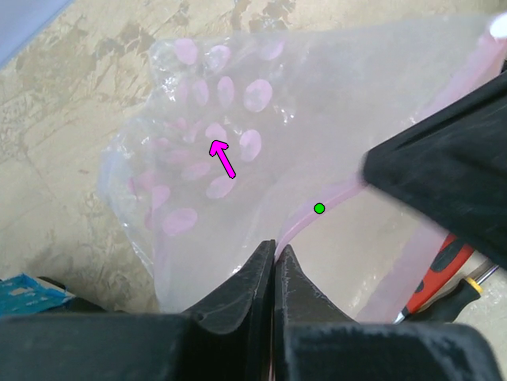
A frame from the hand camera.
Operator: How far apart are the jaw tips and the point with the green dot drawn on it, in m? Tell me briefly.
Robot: Something like 0.202 m.
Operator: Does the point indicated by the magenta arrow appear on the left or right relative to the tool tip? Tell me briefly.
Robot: Left, I think.
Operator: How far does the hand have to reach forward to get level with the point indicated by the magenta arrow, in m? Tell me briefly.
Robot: 0.209 m more.
